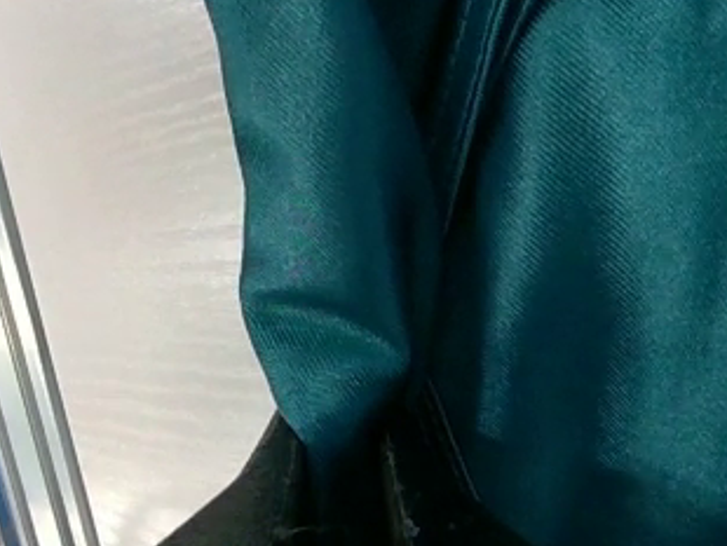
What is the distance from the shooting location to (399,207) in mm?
121

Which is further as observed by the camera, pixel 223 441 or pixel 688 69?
pixel 223 441

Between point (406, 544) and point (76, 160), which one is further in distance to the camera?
point (76, 160)

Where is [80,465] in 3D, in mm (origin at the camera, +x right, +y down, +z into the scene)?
(-79, 54, 254)

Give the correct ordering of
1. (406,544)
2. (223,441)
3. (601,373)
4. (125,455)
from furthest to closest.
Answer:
(125,455)
(223,441)
(601,373)
(406,544)

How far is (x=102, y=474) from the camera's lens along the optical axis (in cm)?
24.5

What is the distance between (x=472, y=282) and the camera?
0.128 m

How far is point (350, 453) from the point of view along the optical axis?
0.410ft

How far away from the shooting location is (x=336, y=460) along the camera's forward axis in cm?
12.4

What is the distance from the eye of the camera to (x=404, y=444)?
0.127 meters

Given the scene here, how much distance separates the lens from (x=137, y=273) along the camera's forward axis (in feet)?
0.668

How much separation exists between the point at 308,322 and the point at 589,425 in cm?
4.0

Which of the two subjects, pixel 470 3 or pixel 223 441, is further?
pixel 223 441

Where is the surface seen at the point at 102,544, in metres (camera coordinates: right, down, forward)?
(-0.075, 0.078, 0.258)

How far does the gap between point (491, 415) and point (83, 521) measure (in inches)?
6.77

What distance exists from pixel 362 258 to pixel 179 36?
0.244 feet

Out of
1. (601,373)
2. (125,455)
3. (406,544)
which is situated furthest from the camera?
(125,455)

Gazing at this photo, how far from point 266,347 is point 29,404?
164 millimetres

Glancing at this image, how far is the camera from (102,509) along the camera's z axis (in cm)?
25.1

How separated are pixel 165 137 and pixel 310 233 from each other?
0.242 ft

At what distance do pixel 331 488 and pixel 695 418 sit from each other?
48mm

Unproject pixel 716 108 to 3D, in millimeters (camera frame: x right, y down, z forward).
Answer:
(39, -18, 101)

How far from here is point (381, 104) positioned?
11.6 centimetres
